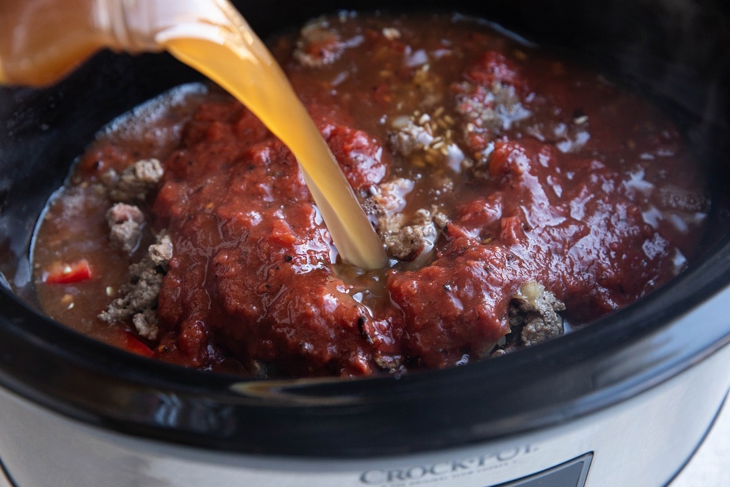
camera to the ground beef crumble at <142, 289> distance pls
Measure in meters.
Depth: 0.398 m.
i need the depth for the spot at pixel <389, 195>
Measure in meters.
0.412 m from the camera.
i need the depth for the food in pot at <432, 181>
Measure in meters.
I'd say 0.420 m.
